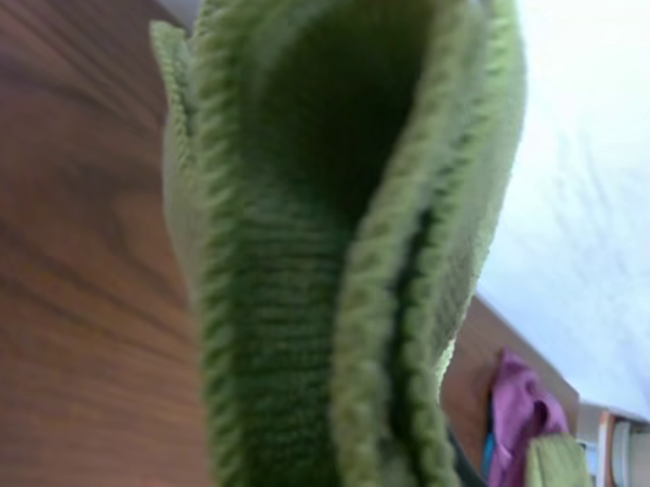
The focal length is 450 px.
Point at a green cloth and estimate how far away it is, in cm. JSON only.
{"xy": [555, 454], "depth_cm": 50.0}
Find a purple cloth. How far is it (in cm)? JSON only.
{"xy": [528, 410], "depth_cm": 53.9}
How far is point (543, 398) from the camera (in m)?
0.543
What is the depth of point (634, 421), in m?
1.216
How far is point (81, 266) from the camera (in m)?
0.191
